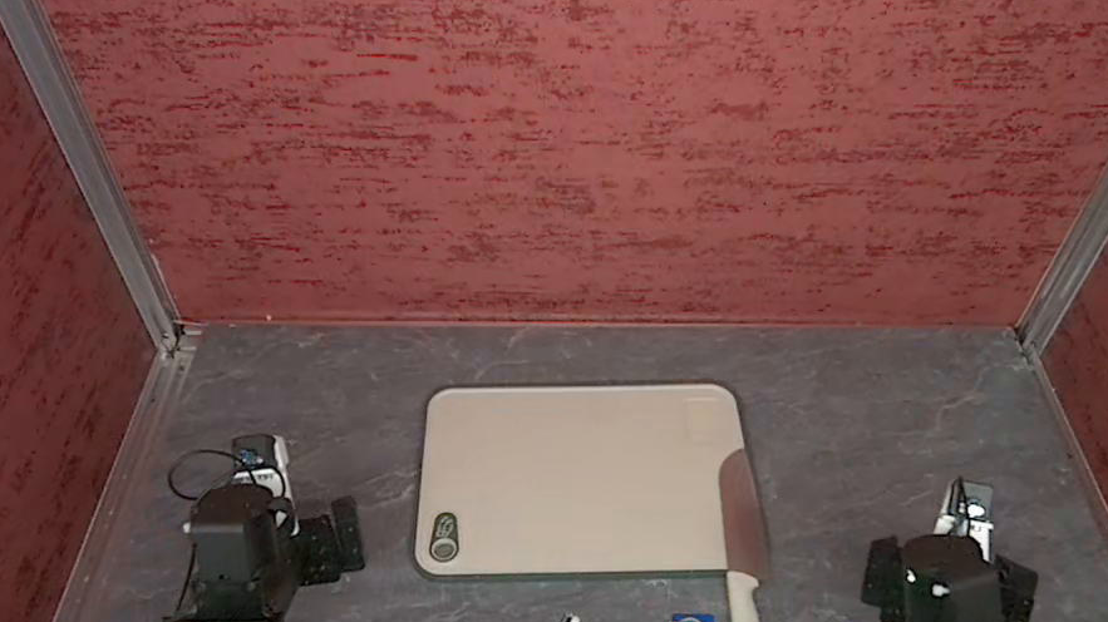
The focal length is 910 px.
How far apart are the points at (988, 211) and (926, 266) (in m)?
0.103
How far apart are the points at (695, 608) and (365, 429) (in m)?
0.463
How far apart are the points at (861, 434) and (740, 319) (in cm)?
24.4
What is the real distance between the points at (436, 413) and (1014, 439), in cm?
71.7
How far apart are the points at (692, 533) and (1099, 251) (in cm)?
63.4
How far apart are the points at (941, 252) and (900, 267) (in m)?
0.053
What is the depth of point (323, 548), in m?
0.822
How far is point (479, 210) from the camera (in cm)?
112.4
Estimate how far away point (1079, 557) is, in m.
1.021
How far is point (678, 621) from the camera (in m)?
0.955
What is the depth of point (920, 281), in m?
1.211
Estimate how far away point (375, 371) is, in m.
1.188
